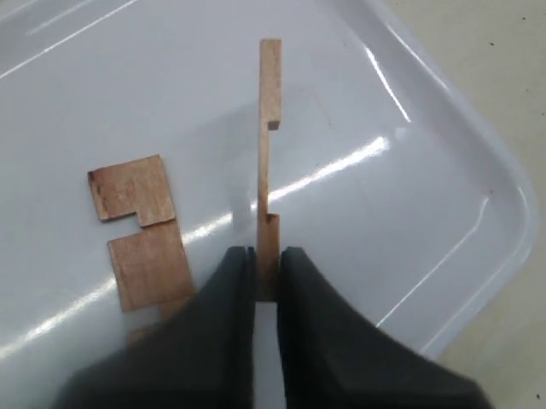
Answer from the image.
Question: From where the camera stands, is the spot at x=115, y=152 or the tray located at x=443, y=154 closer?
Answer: The spot at x=115, y=152, I think.

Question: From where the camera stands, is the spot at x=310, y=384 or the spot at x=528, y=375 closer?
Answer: The spot at x=310, y=384, I think.

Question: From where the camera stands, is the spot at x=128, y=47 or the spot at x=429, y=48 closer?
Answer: The spot at x=128, y=47, I think.

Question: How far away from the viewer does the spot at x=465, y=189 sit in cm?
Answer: Around 18.0 centimeters.

